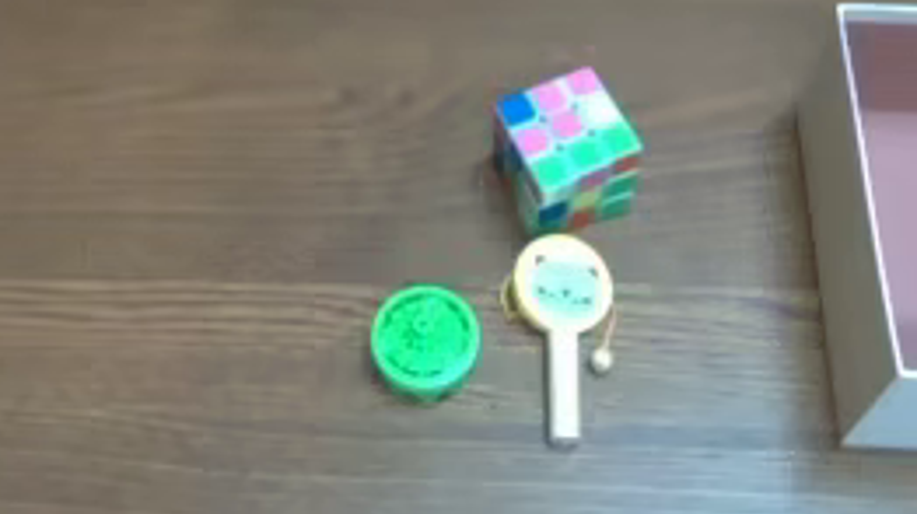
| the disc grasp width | 0.051 m |
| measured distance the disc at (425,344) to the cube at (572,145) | 0.120 m |
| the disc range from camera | 0.539 m |
